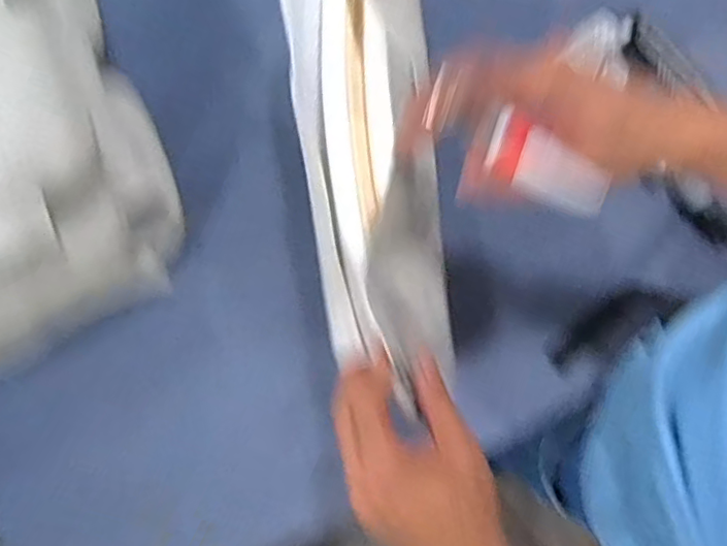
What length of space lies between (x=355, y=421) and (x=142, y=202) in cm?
29.8

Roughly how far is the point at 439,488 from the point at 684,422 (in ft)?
0.510

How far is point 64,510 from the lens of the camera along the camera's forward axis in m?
0.657

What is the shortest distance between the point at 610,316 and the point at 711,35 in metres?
0.326

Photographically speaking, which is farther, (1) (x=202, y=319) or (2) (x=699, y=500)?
(1) (x=202, y=319)

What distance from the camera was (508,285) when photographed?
0.608 m

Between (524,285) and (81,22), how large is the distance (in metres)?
0.497

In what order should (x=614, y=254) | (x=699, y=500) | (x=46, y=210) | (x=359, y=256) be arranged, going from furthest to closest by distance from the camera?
1. (x=614, y=254)
2. (x=46, y=210)
3. (x=359, y=256)
4. (x=699, y=500)

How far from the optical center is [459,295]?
0.611 meters

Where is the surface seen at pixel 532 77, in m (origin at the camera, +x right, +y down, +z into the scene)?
(0.092, -0.106, 0.316)

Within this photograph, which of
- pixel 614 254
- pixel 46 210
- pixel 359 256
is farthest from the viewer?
pixel 614 254

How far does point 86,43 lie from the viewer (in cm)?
59.6

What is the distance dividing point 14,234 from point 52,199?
36mm

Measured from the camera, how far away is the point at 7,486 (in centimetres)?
65.6

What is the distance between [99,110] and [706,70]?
605mm

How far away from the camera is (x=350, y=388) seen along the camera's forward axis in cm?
38.8

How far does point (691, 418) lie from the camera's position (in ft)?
1.172

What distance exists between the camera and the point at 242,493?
24.89 inches

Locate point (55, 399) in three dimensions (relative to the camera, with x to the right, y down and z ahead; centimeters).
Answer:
(-28.8, 11.7, 65.2)

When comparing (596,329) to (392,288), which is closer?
(392,288)

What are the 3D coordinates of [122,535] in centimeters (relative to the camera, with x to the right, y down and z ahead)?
(-22.2, 24.5, 65.3)

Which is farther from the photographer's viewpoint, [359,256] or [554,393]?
[554,393]

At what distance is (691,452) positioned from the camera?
13.67 inches
